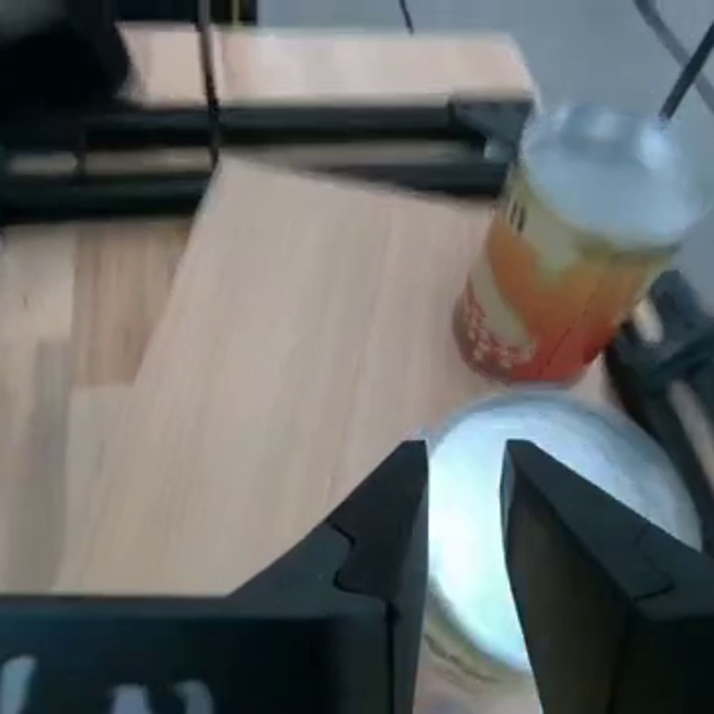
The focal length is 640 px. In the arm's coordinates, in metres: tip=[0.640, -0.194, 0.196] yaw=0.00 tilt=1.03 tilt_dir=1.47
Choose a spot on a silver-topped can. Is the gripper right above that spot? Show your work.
Silver-topped can: pixel (476, 508)
Spot straight below the gripper: (361, 684)
Gap right in the image ≈ 0.012 m
Gap up in the image ≈ 0.011 m
Image right, in the arm's axes = (cos(yaw), sin(yaw)) = (cos(0.00), sin(0.00)) = (1.000, 0.000)
Image up, in the arm's axes = (-sin(yaw), cos(yaw)) = (0.000, 1.000)
Move = gap right × image right + gap up × image up = 0.012 × (1.000, 0.000) + 0.011 × (0.000, 1.000) = (0.012, 0.011) m
Target = tip + move = (0.640, -0.194) + (0.012, 0.011) = (0.652, -0.183) m
Length of the move = √(0.012² + 0.011²) = 0.016 m
Lined up (within 0.02 m)? 0.016 < 0.02, so yes
